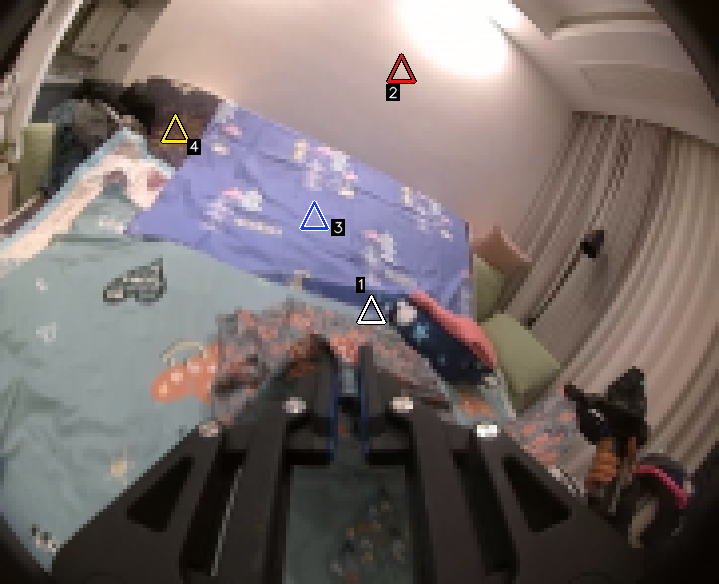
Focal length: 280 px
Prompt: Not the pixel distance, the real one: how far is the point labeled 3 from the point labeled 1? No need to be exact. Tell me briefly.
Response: It's about 45 cm.

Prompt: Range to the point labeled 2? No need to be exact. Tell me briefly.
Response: It's 113 cm away.

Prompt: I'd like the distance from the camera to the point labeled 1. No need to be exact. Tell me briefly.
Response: Looks like 88 cm.

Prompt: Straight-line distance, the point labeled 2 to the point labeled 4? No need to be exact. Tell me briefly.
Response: I'd say 117 cm.

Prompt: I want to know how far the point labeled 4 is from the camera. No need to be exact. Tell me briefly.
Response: 88 cm.

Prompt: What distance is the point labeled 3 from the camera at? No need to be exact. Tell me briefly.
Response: Close to 106 cm.

